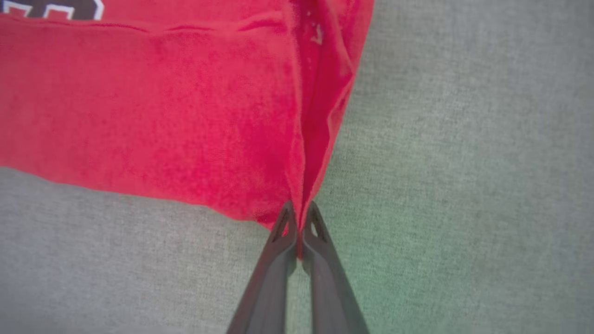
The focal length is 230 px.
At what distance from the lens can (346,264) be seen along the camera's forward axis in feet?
0.377

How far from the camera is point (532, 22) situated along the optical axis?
4.34 inches

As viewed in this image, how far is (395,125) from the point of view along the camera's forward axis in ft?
0.363

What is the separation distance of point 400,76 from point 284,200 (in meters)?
0.083

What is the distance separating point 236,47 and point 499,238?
158 millimetres

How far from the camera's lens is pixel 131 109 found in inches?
4.42

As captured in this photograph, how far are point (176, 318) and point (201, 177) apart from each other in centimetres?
8.2

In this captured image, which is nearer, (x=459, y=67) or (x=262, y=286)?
(x=262, y=286)

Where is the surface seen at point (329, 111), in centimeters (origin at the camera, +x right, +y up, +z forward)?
(1.5, 2.5, 10.2)

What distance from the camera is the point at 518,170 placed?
0.356 ft

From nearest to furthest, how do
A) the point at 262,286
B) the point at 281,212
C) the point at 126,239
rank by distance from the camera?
the point at 262,286 → the point at 281,212 → the point at 126,239

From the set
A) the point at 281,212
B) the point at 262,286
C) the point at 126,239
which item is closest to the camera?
the point at 262,286

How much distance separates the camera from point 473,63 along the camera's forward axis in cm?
11.0

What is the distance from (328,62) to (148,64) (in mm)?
88

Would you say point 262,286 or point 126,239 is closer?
point 262,286

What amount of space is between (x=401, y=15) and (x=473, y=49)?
0.130 feet

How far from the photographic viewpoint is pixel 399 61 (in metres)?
0.110

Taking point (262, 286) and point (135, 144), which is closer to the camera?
point (262, 286)

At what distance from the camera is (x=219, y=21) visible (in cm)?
10.6

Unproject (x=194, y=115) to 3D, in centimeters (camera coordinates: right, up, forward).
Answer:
(-5.0, 2.6, 11.1)

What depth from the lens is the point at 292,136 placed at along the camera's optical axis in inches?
4.17

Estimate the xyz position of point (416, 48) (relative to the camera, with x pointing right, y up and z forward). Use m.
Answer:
(0.059, 0.059, 0.110)

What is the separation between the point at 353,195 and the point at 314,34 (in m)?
0.078
